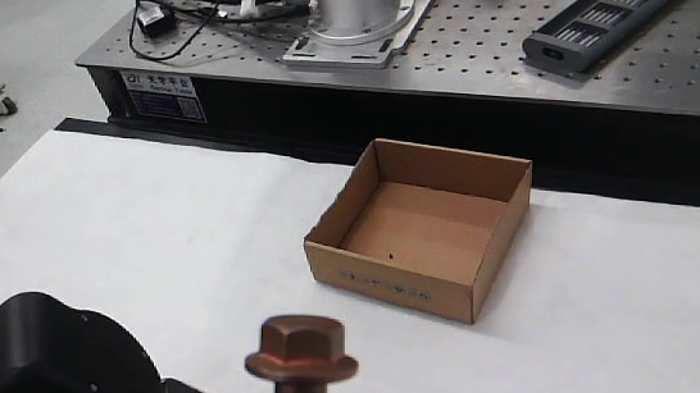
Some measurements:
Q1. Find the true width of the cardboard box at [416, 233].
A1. 155 millimeters.

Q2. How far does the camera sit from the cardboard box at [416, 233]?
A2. 579 millimeters.

